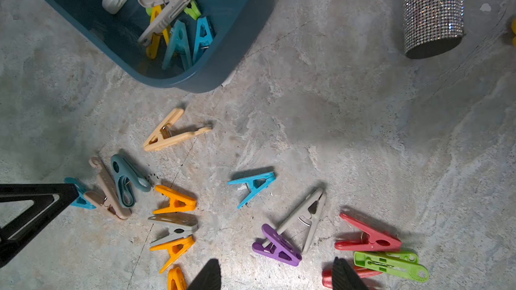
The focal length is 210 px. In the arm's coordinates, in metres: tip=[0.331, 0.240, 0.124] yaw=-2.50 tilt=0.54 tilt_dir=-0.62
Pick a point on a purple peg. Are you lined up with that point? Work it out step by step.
Purple peg: at (280, 251)
Spot straight below the gripper: (290, 214)
Error right in the image ≈ -0.009 m
Error up in the image ≈ -0.034 m
Image right, in the arm's axes = (cos(yaw), sin(yaw)) = (cos(-2.50), sin(-2.50)) = (-0.801, -0.598)
Image up, in the arm's axes = (-sin(yaw), cos(yaw)) = (0.598, -0.801)
Move = error right × image right + error up × image up = -0.009 × (-0.801, -0.598) + (-0.034) × (0.598, -0.801) = (-0.013, 0.033) m
New position = tip + move = (0.331, 0.240) + (-0.013, 0.033) = (0.318, 0.273) m
Length of the move = √((-0.013)² + 0.033²) = 0.035 m
Lined up (within 0.02 m)? 0.035 ≥ 0.02, so no
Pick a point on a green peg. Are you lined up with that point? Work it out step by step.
Green peg: at (392, 263)
Spot straight below the gripper: (290, 214)
Error right in the image ≈ 0.087 m
Error up in the image ≈ -0.034 m
Image right, in the arm's axes = (cos(yaw), sin(yaw)) = (cos(-2.50), sin(-2.50)) = (-0.801, -0.598)
Image up, in the arm's axes = (-sin(yaw), cos(yaw)) = (0.598, -0.801)
Move = error right × image right + error up × image up = 0.087 × (-0.801, -0.598) + (-0.034) × (0.598, -0.801) = (-0.090, -0.025) m
New position = tip + move = (0.331, 0.240) + (-0.090, -0.025) = (0.241, 0.215) m
Length of the move = √((-0.090)² + (-0.025)²) = 0.093 m
Lined up (within 0.02 m)? 0.093 ≥ 0.02, so no
